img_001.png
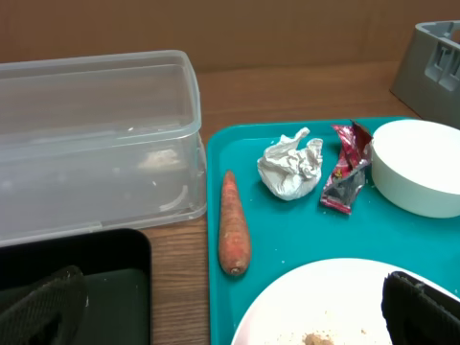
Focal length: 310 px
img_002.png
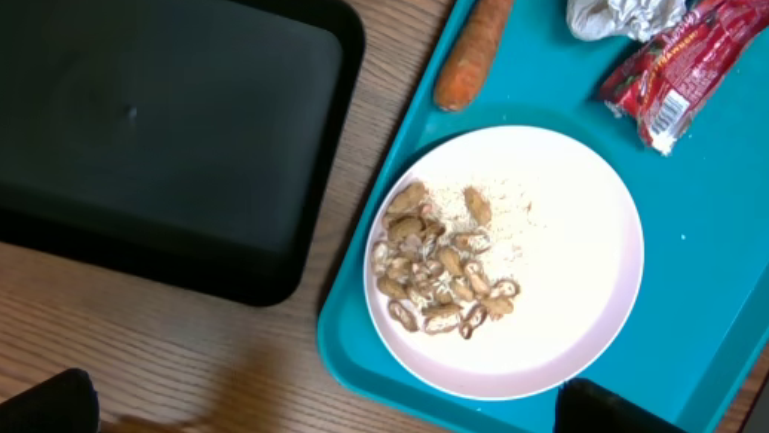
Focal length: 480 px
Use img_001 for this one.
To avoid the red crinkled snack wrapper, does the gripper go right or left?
left
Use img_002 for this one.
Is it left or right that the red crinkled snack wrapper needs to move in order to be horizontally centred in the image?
left
